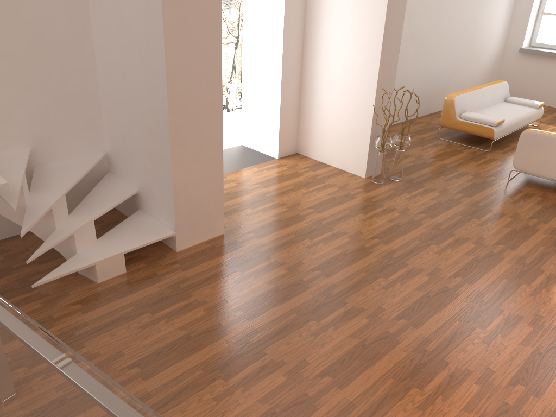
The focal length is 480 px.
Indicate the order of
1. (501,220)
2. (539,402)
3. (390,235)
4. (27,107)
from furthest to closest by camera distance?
(501,220)
(390,235)
(27,107)
(539,402)

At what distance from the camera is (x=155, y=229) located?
13.1 ft

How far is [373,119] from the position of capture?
5.39m

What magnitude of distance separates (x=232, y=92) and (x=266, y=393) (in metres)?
6.11

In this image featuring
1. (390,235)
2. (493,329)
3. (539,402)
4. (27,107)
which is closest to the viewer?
(539,402)

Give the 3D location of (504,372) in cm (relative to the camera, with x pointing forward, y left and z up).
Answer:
(294, -138, -100)

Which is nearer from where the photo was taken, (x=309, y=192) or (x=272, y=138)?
(x=309, y=192)

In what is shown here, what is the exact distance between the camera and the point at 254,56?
596cm

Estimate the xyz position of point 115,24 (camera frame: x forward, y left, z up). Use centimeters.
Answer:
(371, 125, 142)

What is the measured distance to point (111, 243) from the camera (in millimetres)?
3761

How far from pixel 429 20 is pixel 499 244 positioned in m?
4.55

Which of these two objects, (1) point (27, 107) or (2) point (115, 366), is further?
(1) point (27, 107)

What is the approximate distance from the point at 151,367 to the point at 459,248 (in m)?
2.81

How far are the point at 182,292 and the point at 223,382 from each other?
94 centimetres

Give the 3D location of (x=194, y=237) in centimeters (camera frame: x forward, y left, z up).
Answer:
(412, 71, -24)

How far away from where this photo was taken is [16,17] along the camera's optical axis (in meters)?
3.61

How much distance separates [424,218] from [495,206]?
0.92 meters

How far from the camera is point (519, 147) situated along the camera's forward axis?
5.55m

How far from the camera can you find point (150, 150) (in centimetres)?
388

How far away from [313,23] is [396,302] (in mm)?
3553

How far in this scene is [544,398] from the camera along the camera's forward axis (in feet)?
9.06

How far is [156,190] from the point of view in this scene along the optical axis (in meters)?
4.00

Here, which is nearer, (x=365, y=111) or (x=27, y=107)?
(x=27, y=107)
